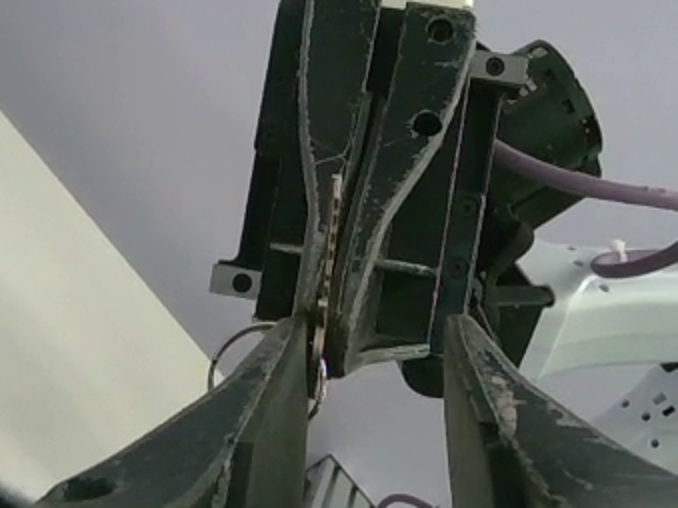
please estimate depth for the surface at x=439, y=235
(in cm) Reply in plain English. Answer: The range from the camera to the surface at x=439, y=235 is 22.3cm.
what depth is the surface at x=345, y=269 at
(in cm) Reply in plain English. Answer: From where the picture was taken, the surface at x=345, y=269 is about 16.9cm away.
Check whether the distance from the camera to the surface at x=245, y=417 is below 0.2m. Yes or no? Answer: yes
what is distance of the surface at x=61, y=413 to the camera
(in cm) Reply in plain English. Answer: From the viewpoint of this photo, the surface at x=61, y=413 is 54.5cm away.
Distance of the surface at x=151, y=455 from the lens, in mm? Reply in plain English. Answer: From where the picture was taken, the surface at x=151, y=455 is about 87mm away.
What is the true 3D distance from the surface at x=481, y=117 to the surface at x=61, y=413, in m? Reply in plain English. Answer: A straight line from the surface at x=481, y=117 to the surface at x=61, y=413 would be 0.410m long.
